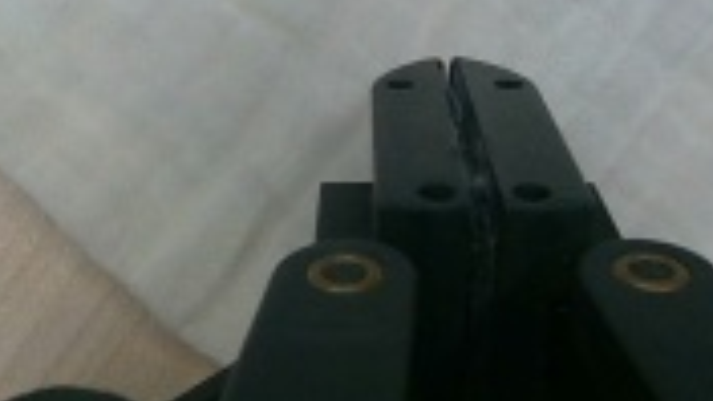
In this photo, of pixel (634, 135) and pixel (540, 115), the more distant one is pixel (634, 135).
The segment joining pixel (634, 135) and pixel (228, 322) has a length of 2.3 inches.
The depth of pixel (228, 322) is 4.3 inches.
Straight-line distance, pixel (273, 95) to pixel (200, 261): 0.9 inches.
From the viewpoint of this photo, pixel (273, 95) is 4.5 inches away.
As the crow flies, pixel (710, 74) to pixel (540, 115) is 1.6 inches.
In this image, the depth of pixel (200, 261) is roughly 4.4 inches.
